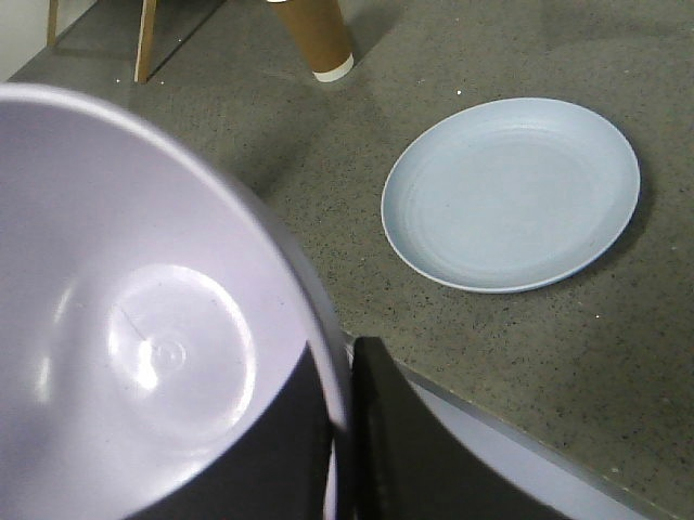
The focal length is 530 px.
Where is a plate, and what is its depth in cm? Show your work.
Position in the image: (514, 192)
Opposite edges: (383, 195), (637, 195)
Size in pixels = 637 − 383 = 254 px
Real size ≈ 21.8 cm
Depth = focal length × real size ÷ size in pixels = 530 × 21.8 ÷ 254 = 45.5 cm
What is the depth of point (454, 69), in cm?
64.3
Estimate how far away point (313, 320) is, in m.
0.095
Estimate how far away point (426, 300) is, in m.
0.463
